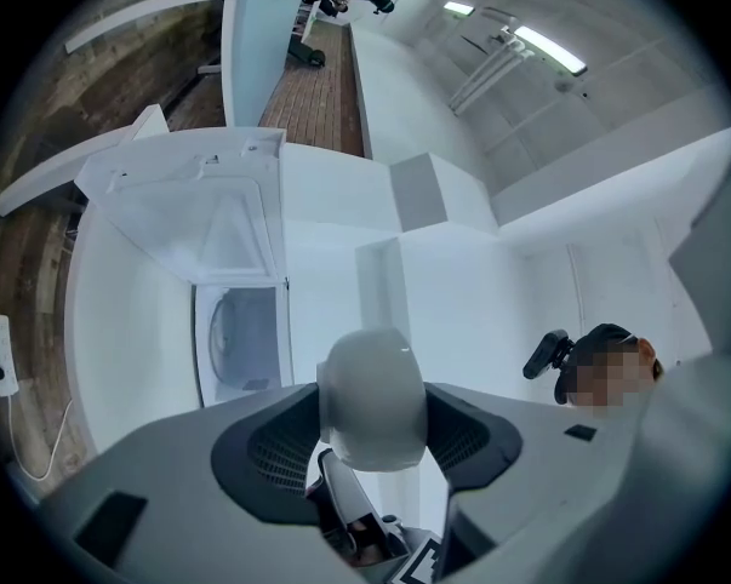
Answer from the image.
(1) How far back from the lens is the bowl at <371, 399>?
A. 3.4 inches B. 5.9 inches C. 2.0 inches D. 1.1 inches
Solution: A
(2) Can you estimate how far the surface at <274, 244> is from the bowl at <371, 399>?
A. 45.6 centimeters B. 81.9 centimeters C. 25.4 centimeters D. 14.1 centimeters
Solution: C
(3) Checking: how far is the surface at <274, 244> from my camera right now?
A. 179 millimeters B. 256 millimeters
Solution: B
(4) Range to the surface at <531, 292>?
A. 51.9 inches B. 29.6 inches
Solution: A
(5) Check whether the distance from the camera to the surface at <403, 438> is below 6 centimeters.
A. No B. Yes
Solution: A
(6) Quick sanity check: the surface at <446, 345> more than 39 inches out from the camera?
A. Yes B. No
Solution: B
